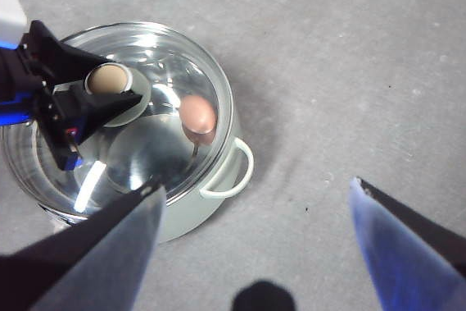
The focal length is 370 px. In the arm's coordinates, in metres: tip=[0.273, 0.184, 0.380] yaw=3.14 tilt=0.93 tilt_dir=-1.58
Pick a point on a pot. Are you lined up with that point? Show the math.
Pot: pixel (187, 218)
Where the gripper would land if lowered straight down: (248, 296)
Gap right in the image ≈ -0.070 m
Gap up in the image ≈ 0.070 m
Image right, in the arm's axes = (cos(yaw), sin(yaw)) = (cos(3.14), sin(3.14)) = (-1.000, 0.002)
Image up, in the arm's axes = (-sin(yaw), cos(yaw)) = (-0.002, -1.000)
Move = gap right × image right + gap up × image up = -0.070 × (-1.000, 0.002) + 0.070 × (-0.002, -1.000) = (0.070, -0.070) m
Goal = tip + move = (0.273, 0.184) + (0.070, -0.070) = (0.343, 0.114) m
Distance to move = √(0.070² + (-0.070)²) = 0.099 m
Lined up (within 0.02 m)? 0.099 ≥ 0.02, so no
